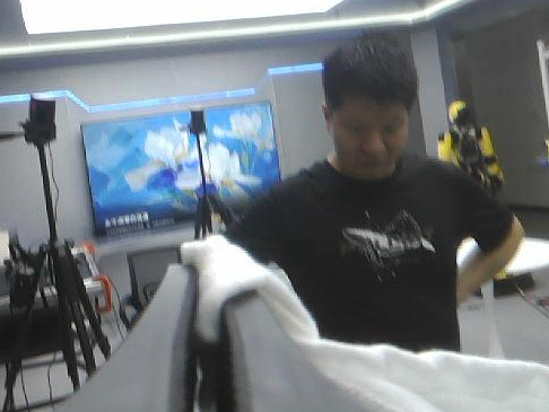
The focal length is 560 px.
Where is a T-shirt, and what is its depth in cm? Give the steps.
Pixel: (365, 250)
Endpoints: (263, 197), (456, 280)
Size in pixels = sqrt((456 - 263)^2 + (280 - 197)^2) = 210 px
True size ≈ 36.9 cm
Distance = focal length * true size / size in pixels = 560 * 36.9 / 210 = 98.4 cm
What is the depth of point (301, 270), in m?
0.997
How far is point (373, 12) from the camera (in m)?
4.699
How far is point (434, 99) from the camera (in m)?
4.612
